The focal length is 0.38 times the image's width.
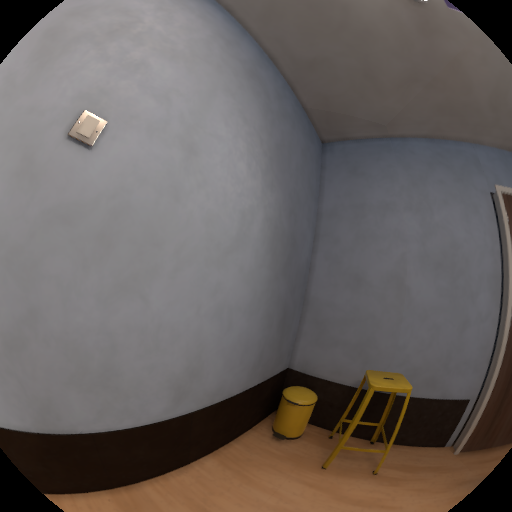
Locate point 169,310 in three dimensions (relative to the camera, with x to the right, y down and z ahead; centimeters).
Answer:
(-27.5, 17.3, 55.4)

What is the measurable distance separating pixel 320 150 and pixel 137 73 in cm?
173.3

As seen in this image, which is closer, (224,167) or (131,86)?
(131,86)

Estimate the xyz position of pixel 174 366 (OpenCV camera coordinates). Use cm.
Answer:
(-28.9, 39.2, 56.3)

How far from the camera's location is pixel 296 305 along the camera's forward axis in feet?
4.435

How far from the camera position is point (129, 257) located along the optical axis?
0.443 metres

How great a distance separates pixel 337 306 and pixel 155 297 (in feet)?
3.990

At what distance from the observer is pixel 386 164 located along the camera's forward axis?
49.91 inches

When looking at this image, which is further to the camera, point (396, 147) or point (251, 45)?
point (396, 147)

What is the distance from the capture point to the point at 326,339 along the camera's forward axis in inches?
50.12

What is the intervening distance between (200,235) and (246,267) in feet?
0.947

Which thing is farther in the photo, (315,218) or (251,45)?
(315,218)

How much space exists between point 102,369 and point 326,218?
1.666 metres

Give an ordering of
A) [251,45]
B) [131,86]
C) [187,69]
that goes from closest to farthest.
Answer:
[131,86], [187,69], [251,45]

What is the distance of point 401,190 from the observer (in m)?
1.166

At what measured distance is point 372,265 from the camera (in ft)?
3.983

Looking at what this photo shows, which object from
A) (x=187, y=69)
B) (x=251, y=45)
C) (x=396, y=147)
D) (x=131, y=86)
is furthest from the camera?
(x=396, y=147)

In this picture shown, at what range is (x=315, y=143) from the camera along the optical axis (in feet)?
5.018

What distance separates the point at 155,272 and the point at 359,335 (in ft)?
4.294

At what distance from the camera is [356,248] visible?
4.305ft

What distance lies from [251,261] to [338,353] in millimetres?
975

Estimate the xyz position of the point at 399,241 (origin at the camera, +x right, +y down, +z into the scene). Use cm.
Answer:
(104.0, -10.5, 112.5)

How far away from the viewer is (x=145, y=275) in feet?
1.593
